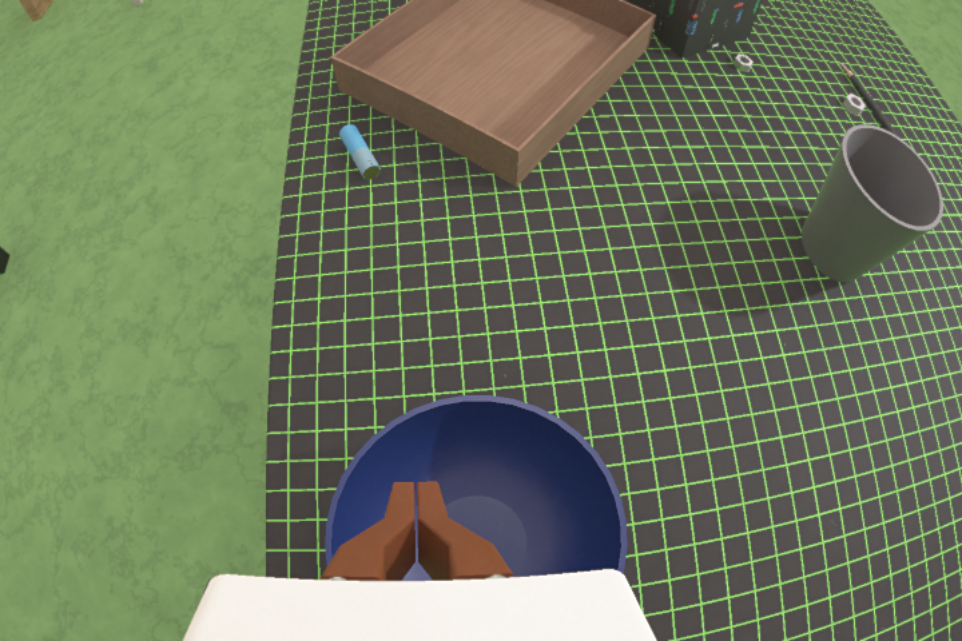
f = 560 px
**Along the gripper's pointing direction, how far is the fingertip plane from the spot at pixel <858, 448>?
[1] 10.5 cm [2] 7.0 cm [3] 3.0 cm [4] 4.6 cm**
1

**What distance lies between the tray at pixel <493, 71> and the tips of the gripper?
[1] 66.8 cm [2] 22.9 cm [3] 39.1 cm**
3

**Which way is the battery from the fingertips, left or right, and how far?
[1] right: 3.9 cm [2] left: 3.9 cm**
2

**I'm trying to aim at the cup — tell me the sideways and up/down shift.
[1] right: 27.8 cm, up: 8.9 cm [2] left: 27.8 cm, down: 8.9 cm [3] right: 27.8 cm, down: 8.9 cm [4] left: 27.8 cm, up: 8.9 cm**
1

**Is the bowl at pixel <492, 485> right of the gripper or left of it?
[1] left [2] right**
2

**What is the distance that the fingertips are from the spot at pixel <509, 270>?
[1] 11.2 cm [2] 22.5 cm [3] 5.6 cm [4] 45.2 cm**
2

